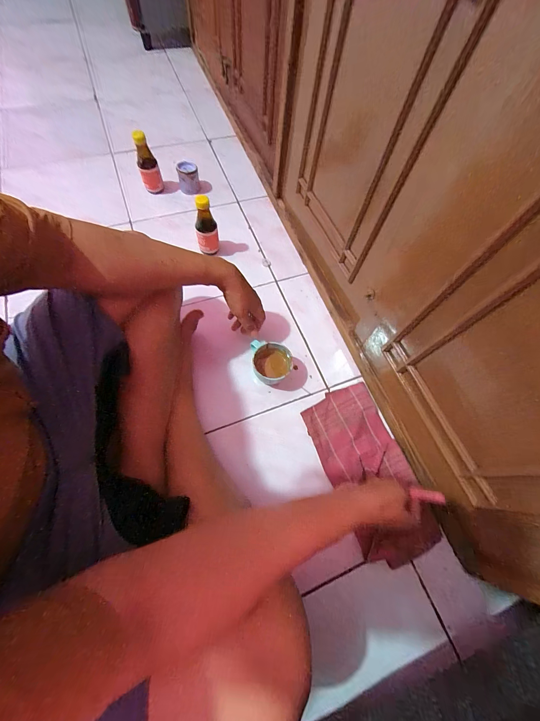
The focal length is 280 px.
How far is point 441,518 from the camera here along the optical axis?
19.29 inches

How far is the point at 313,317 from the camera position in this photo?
69.8cm

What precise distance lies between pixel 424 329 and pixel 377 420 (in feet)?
0.74

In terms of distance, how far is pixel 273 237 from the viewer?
806 mm

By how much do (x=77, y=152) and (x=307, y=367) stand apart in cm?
117.2

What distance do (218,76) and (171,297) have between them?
1.18 metres

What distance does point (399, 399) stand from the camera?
22.21 inches

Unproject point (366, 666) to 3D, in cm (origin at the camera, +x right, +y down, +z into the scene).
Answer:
(14.8, 47.0, 42.4)

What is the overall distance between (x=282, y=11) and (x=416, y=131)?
1.227 feet

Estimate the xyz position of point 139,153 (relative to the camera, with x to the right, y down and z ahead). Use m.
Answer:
(-0.365, -0.580, 0.775)

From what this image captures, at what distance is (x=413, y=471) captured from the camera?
52.2 cm

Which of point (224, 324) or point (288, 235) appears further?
point (288, 235)

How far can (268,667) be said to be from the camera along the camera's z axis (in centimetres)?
26.1

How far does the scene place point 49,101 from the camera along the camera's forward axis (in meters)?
1.19

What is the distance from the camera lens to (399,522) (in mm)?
383

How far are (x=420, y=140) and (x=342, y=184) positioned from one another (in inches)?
33.42

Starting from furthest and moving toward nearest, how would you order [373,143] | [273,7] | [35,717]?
1. [373,143]
2. [273,7]
3. [35,717]

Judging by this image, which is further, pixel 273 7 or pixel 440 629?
pixel 273 7

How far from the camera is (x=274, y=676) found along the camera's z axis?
259mm

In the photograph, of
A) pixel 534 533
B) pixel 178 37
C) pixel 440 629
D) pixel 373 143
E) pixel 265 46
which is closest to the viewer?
pixel 534 533

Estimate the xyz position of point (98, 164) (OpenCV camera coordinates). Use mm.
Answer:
(-614, -702, 987)

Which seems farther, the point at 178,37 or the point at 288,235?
the point at 178,37

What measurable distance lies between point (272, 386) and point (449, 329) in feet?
1.10
